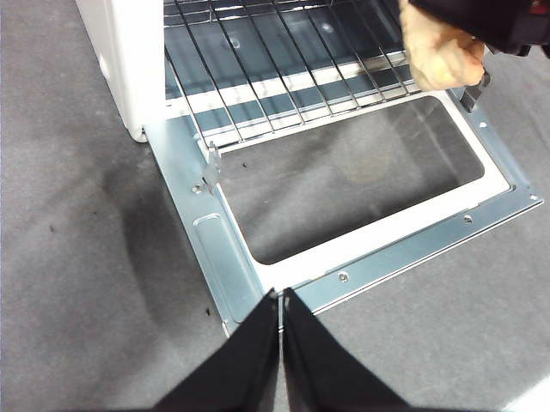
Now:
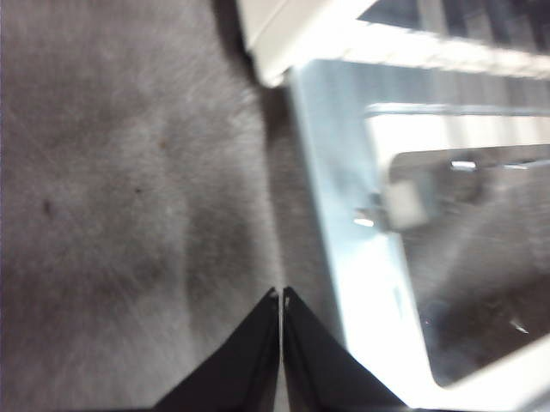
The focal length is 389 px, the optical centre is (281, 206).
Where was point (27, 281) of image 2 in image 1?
[46, 262]
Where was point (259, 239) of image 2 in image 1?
[166, 221]
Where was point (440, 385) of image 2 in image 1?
[261, 263]
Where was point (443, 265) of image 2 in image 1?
[301, 211]
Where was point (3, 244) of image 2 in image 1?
[32, 248]
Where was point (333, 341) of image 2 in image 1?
on the gripper
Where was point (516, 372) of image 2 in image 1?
[324, 251]
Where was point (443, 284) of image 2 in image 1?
[303, 223]
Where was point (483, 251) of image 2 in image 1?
[334, 197]
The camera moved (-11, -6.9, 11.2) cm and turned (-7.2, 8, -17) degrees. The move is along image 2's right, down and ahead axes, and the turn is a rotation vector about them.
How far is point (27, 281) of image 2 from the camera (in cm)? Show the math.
In image 1: (46, 262)
Lens distortion: small
With the camera's turn undone = (46, 262) rotated by (7.2, -8, 17) degrees = (-35, 130)
Disparity in y = 130 - 281 = -151 px
Pixels from centre = 130 - 206 = -76 px
Depth = (focal length * move down - pixels from centre * move ahead) / disparity = (389 * (-6.9) - (-76) * 11.2) / (-151) = (-2684.1 - (-851.2)) / (-151) = -1832.9 / (-151) = 12.1 cm
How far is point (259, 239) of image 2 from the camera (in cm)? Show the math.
In image 1: (166, 221)
Lens distortion: small
With the camera's turn undone = (166, 221) rotated by (7.2, -8, 17) degrees = (112, 127)
Disparity in x = 112 - 259 = -147 px
Pixels from centre = 112 - 281 = -169 px
Depth = (focal length * move right - pixels from centre * move ahead) / disparity = (389 * (-11) - (-169) * 11.2) / (-147) = (-4279 - (-1892.8)) / (-147) = -2386.2 / (-147) = 16.2 cm
